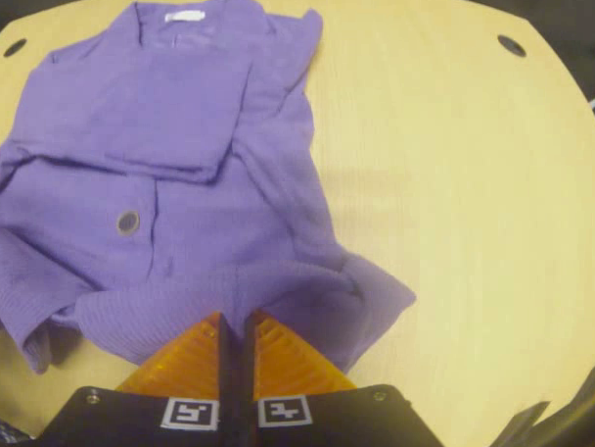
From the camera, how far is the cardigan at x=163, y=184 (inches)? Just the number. 9.2
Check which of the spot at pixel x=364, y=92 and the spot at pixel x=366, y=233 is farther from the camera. spot at pixel x=364, y=92
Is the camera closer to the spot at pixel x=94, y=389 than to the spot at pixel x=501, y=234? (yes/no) Yes.
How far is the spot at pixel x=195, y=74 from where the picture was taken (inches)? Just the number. 9.8
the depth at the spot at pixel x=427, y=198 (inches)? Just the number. 10.2
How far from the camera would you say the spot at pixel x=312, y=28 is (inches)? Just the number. 11.1
